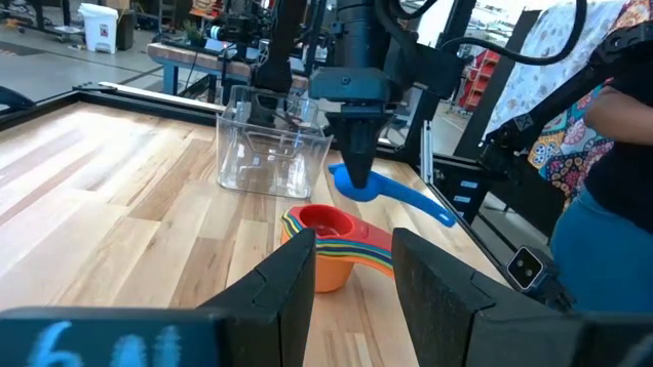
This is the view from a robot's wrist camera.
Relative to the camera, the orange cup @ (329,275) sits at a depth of 338 millimeters.
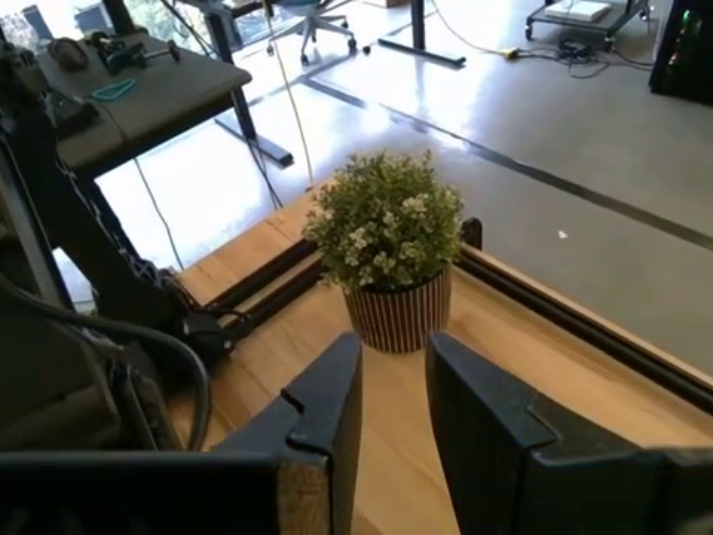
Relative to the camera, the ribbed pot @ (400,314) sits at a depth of 538 millimeters.
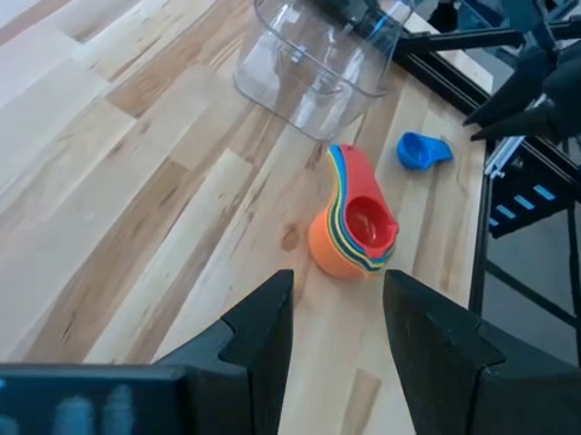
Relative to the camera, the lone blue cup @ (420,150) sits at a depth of 561 millimeters.
